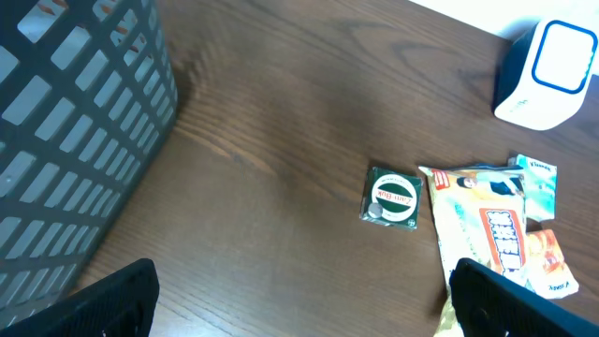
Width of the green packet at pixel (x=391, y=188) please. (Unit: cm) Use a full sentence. The true width of the green packet at pixel (x=391, y=188) is 6.5 cm.
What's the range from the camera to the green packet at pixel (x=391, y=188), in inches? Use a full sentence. Seen from the camera, the green packet at pixel (x=391, y=188) lies at a depth of 14.1 in.
